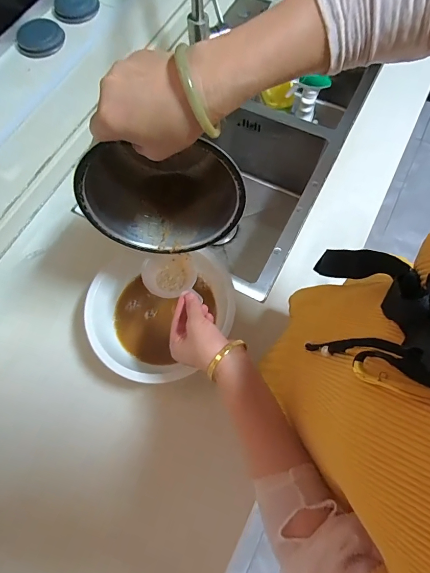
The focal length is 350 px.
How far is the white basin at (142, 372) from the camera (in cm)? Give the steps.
Opposite edges: (83, 316), (234, 316)
True size ≈ 24.3 cm
Size in the image = 234 − 83 = 151 px
Distance from the camera = focal length × true size / size in the image = 350 × 24.3 / 151 = 56.3 cm
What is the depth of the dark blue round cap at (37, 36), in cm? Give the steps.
Opposite edges: (16, 38), (65, 38)
True size ≈ 8.8 cm
Size in the image = 65 − 16 = 49 px
Distance from the camera = focal length × true size / size in the image = 350 × 8.8 / 49 = 62.9 cm
